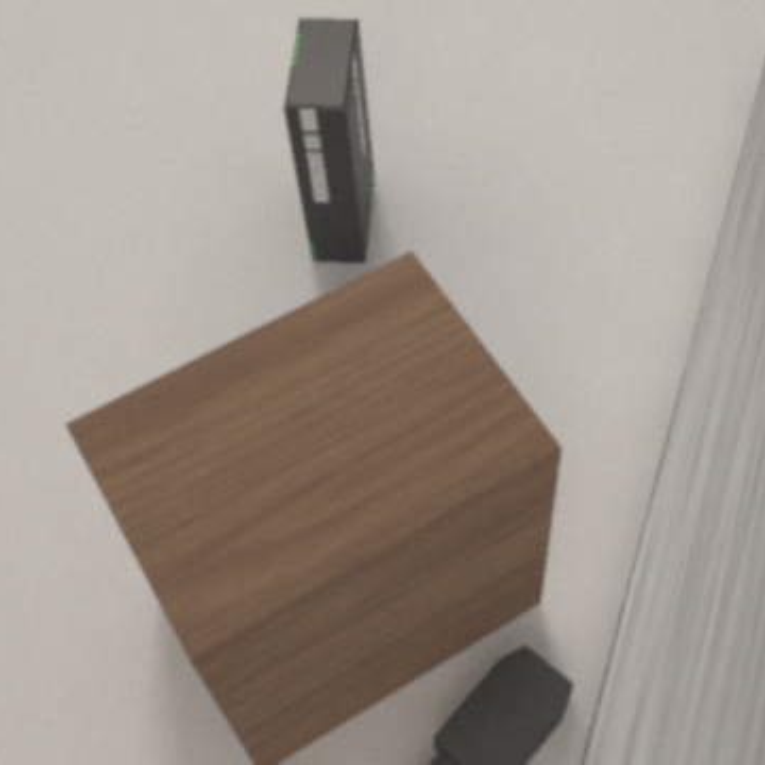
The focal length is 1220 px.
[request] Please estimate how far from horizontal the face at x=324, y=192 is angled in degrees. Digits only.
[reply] 90
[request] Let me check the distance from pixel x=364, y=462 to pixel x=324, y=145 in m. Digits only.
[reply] 0.102
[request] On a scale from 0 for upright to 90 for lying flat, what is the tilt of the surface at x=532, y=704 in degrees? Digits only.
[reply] 90
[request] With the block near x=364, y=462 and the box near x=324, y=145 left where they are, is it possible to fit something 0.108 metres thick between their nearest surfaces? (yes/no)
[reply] no
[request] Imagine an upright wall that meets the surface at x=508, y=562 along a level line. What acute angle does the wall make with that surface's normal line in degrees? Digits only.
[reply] 90
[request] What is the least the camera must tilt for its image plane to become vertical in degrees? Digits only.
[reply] 59
